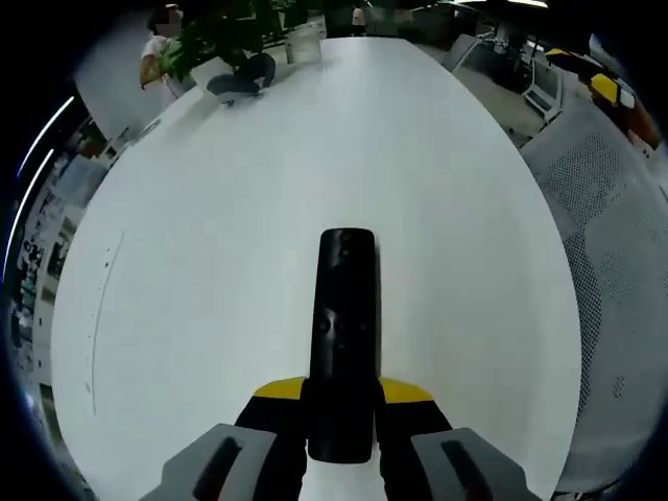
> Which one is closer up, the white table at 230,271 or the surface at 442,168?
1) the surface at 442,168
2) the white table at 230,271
2
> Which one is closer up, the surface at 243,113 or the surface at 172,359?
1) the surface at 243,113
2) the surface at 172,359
2
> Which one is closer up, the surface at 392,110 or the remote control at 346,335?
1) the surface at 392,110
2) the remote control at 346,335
2
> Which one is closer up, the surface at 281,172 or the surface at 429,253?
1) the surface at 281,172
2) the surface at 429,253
2
